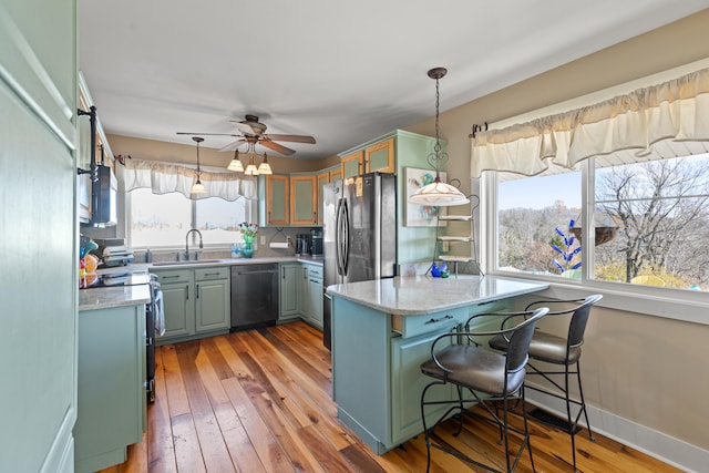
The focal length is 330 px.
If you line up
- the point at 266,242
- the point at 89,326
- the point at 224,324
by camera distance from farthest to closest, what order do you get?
1. the point at 266,242
2. the point at 224,324
3. the point at 89,326

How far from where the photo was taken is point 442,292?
215 centimetres

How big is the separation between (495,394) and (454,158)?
2195 mm

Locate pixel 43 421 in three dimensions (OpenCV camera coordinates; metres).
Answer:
(-0.55, 0.33, 0.58)

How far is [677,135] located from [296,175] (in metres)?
4.04

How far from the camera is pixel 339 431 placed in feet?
7.00

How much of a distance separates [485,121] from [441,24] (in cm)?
115

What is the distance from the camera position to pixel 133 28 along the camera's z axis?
75.4 inches

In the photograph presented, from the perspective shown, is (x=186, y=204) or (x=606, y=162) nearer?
(x=606, y=162)

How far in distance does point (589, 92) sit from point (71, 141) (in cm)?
275

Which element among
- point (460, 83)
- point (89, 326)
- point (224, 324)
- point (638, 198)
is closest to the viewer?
point (89, 326)

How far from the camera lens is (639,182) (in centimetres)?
208

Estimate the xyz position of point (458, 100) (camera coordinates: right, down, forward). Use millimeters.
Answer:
(932, -1226, 2939)

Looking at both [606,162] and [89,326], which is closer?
[89,326]

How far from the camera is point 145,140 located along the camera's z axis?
411cm

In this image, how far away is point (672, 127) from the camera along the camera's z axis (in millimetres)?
1795

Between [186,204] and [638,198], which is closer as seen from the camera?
[638,198]

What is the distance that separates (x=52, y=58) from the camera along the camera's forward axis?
2.15 feet

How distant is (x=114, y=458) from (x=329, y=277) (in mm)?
2160

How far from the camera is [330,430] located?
7.04 feet

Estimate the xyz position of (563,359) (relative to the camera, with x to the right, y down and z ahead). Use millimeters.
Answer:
(1175, 692, 1839)

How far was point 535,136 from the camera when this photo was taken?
244 centimetres

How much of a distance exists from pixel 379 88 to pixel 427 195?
43.9 inches
